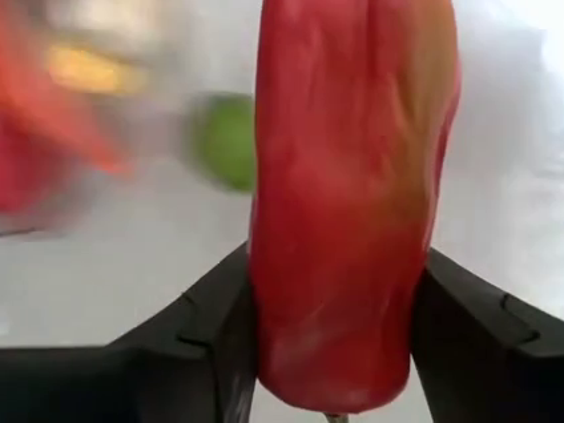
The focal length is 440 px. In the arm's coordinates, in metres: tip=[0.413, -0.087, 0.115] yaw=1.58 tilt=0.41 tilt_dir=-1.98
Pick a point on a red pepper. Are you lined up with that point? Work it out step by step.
Red pepper: at (343, 330)
Spot straight below the gripper: (328, 259)
Offset right in the picture ~ 0.011 m
Offset up in the picture ~ -0.004 m
Picture right, in the arm's axes = (cos(yaw), sin(yaw)) = (cos(1.58), sin(1.58)) = (-0.009, 1.000)
Picture up, in the arm's axes = (-sin(yaw), cos(yaw)) = (-1.000, -0.009)
Move = offset right * picture right + offset up * picture up = 0.011 * (-0.009, 1.000) + (-0.004) * (-1.000, -0.009) = (0.004, 0.011) m
New position = tip + move = (0.413, -0.087) + (0.004, 0.011) = (0.417, -0.076) m
Length of the move = sqrt(0.004**2 + 0.011**2) = 0.012 m
Lined up (within 0.02 m)? 0.012 < 0.02, so yes
